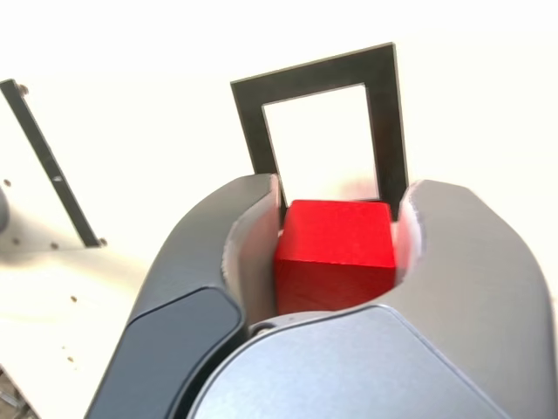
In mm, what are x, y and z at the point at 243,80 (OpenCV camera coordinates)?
(-20, -79, 208)

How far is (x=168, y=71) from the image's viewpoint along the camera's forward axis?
219 millimetres

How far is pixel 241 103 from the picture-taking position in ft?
0.703

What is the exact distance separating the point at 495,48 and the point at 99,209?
0.300m

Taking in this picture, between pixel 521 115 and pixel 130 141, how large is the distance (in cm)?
24.8

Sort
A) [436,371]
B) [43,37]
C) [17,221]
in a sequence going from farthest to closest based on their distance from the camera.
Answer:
[17,221]
[43,37]
[436,371]

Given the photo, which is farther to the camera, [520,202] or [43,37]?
[43,37]

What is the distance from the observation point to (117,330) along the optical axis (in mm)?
366

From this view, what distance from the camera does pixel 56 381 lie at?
1.524 ft

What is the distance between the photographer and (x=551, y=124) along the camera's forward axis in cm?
17.3

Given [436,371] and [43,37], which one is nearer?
[436,371]

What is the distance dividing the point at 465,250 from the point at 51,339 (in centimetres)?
49.1

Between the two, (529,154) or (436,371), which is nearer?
(436,371)

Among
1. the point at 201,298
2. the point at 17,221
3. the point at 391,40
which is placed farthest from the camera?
the point at 17,221

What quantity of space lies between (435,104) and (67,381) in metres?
0.538

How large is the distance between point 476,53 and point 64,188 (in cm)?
31.6

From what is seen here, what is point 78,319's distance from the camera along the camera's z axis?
379mm

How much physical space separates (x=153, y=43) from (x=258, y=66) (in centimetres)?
7.1

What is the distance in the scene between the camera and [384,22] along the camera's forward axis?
174mm

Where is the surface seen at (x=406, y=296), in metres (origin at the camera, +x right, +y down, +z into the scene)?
(0.024, 0.016, 0.063)

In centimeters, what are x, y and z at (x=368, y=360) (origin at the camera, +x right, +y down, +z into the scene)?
(1.5, 2.4, 5.4)

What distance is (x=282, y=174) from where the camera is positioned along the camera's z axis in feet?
0.749

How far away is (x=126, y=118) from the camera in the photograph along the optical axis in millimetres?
244
